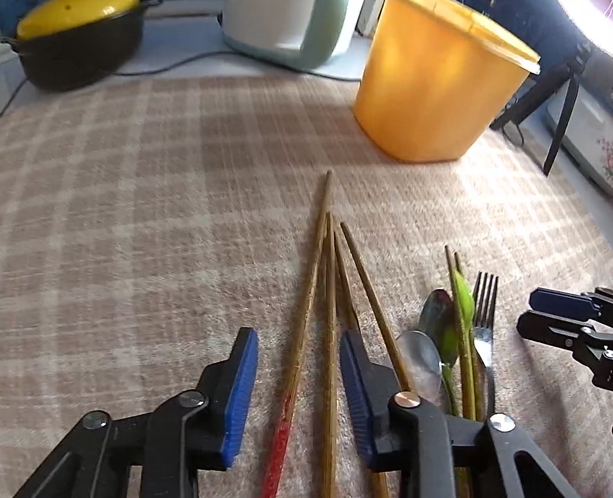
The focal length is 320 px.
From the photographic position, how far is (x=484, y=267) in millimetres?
231

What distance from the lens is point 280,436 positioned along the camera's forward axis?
0.132m

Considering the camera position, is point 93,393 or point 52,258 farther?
point 52,258

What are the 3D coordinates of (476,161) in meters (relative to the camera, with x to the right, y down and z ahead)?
(0.191, -0.099, 0.318)

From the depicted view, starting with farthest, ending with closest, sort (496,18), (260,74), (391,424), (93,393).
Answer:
(496,18) → (260,74) → (93,393) → (391,424)

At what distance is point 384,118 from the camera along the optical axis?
254 mm

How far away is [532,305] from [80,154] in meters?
0.368

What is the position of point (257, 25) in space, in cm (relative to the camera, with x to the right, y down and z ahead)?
(-5.1, -24.6, 29.1)

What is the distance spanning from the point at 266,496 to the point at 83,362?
0.367ft

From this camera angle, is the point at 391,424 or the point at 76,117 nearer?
the point at 391,424

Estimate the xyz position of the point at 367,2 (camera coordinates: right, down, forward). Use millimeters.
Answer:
(108, -428, 435)

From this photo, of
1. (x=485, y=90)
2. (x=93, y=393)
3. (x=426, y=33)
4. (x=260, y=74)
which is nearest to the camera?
(x=93, y=393)

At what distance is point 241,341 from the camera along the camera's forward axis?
0.106m

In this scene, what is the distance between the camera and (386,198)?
24.2 centimetres

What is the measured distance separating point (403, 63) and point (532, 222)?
21.9 centimetres

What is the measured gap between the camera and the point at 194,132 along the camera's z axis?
0.234 m

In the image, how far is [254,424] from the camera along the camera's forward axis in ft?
0.449

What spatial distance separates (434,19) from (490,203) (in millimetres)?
185

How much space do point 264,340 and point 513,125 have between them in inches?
20.51

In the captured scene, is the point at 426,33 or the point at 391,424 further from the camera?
the point at 426,33

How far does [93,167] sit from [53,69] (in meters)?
0.150

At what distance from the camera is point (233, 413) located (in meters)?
0.075

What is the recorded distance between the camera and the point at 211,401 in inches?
3.02
